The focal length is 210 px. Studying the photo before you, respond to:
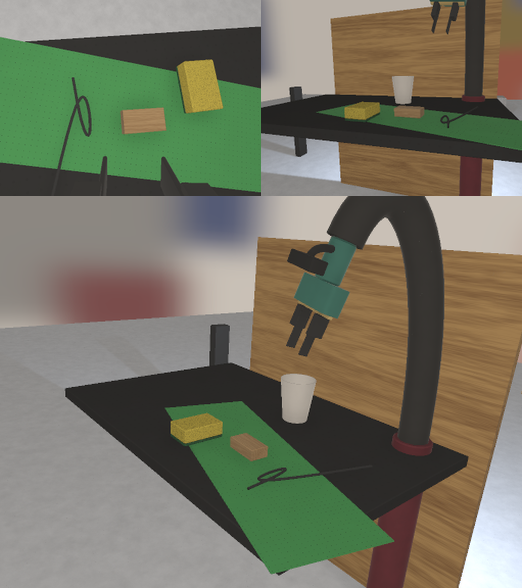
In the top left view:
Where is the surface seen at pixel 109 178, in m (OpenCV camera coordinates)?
(-0.040, 0.142, 0.375)

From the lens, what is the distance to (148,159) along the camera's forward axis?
396mm

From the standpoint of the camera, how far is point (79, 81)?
0.385m

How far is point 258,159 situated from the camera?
45.1 centimetres

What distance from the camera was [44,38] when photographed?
0.982 meters

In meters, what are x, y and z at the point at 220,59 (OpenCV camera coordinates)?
(0.198, -0.087, 0.469)

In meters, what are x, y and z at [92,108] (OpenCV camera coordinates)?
(-0.073, 0.019, 0.384)

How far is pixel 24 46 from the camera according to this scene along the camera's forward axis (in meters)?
0.369

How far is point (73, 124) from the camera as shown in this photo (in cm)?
37.2

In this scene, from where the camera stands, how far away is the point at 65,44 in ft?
1.279

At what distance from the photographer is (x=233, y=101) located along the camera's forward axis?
459 millimetres

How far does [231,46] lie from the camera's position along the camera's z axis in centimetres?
48.1
